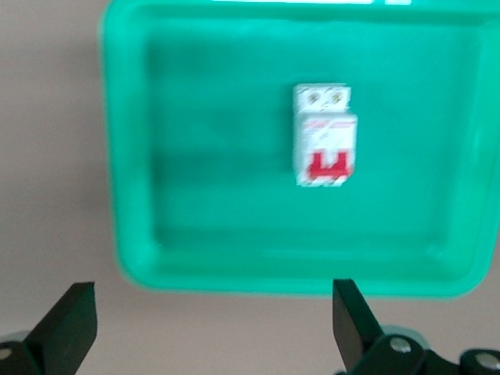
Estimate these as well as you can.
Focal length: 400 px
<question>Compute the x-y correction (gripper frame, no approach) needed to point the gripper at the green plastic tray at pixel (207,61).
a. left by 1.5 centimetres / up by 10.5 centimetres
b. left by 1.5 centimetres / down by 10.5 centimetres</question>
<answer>a</answer>
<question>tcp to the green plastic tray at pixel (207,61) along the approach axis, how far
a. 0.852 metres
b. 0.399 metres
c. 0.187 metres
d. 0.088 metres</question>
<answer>c</answer>
